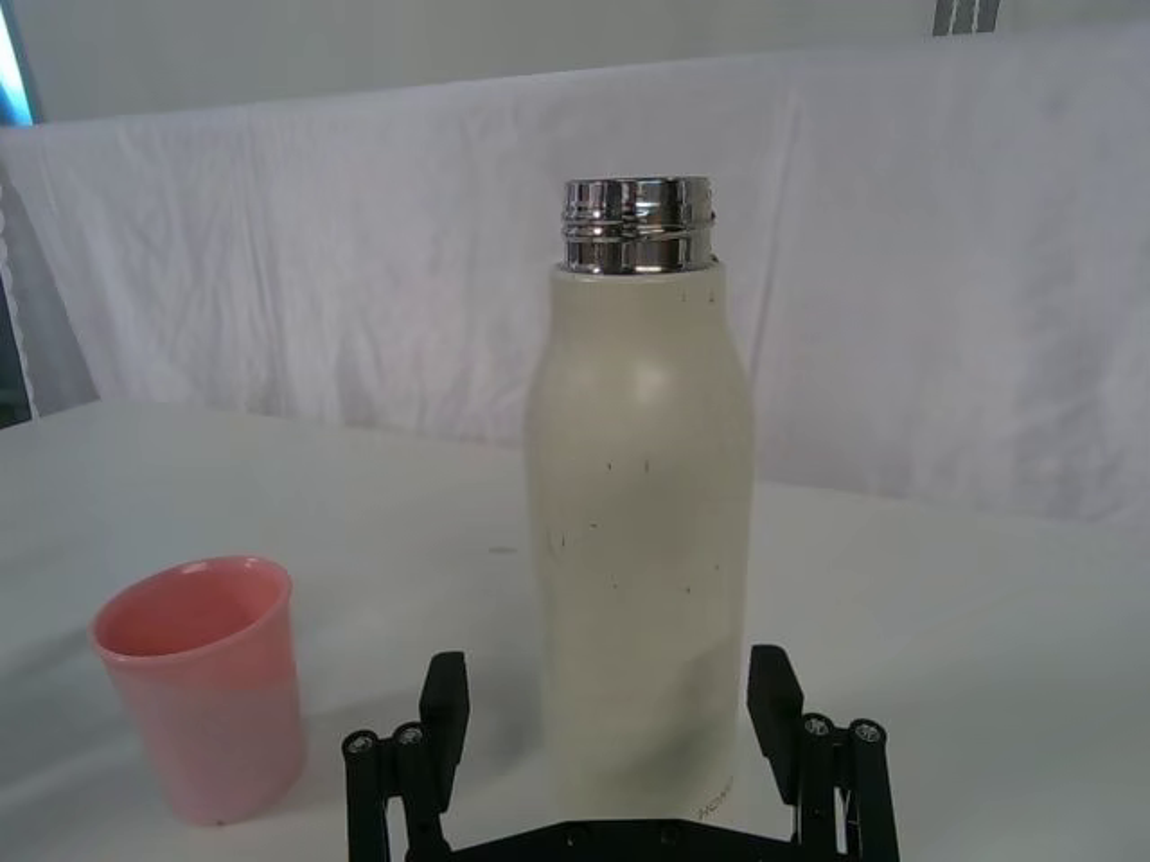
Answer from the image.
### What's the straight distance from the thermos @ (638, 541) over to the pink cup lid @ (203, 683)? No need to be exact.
17 centimeters

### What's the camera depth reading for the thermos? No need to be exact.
17 centimeters

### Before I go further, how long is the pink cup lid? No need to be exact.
10 centimeters

